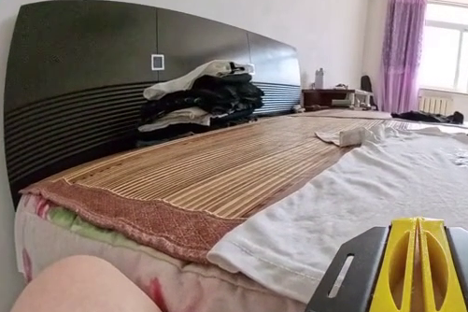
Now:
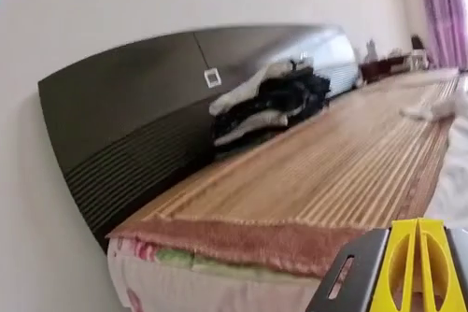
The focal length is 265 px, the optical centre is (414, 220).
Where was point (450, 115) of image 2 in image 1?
[357, 143]
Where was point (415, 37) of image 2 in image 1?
[365, 77]
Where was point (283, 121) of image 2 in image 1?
[205, 122]
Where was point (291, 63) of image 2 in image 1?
[231, 66]
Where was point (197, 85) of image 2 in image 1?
[142, 65]
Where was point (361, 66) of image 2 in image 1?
[305, 92]
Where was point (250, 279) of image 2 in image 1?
[107, 243]
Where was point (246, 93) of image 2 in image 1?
[180, 85]
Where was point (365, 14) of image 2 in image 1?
[323, 43]
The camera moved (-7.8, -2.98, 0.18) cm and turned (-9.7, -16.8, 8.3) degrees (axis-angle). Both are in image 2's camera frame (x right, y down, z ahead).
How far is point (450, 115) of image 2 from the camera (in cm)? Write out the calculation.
Same point in image 1: (357, 143)
Lens distortion: too large to triangulate
Depth ≈ 61.1 cm
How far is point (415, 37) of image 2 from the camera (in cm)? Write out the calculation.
Same point in image 1: (365, 77)
Lens distortion: too large to triangulate
Depth ≈ 341.0 cm
